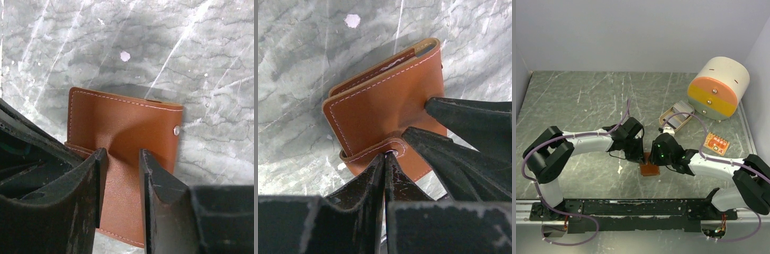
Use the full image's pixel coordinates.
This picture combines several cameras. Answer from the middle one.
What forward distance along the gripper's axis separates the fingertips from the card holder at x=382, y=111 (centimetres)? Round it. 1 cm
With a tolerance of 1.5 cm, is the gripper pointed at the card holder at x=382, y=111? No
